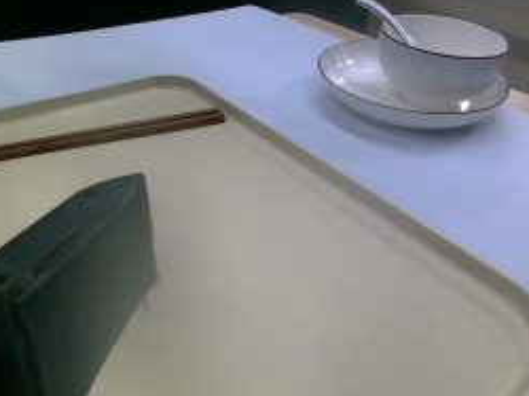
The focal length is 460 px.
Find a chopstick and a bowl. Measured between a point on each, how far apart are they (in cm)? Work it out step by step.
Chopstick: pixel (204, 117), depth ≈ 36.9 cm
Bowl: pixel (441, 70), depth ≈ 36.5 cm
Difference in the image plane ≈ 19.3 cm
Depth difference = 36.9 − 36.5 = 0.4 cm
Total distance = √(difference in the image plane² + depth difference²) = √(19.3² + 0.4²) = 19.3 cm
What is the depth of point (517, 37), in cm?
151.6
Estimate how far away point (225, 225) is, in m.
0.271
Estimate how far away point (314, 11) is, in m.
1.229
